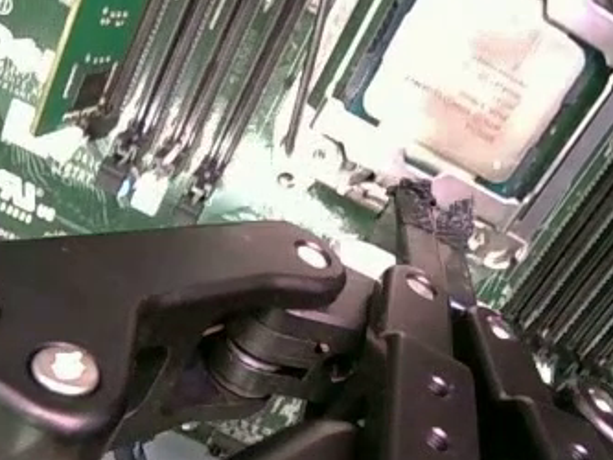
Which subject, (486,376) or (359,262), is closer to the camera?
(486,376)

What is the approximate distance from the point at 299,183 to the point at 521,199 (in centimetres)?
5.9

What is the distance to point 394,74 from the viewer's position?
0.584 ft

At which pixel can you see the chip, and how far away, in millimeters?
[481, 72], 176 millimeters

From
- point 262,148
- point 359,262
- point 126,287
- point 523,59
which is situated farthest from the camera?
point 262,148

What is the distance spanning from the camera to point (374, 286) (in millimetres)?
128

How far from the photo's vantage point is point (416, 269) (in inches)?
5.06

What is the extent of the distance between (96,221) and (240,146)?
0.159ft

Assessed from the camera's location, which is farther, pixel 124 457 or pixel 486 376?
pixel 124 457

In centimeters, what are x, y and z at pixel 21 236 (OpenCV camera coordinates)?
(-8.1, 0.2, 21.5)

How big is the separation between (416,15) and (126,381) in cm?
12.6

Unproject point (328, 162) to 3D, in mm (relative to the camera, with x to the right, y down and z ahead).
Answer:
(6, -17, 191)

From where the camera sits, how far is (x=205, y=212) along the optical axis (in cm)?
20.6

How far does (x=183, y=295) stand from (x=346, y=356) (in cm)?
3.4

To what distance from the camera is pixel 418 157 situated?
7.33 inches

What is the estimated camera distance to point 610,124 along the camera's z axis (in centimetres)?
18.3

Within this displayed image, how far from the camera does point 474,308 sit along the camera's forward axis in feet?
0.418

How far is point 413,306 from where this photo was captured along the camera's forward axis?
114 mm
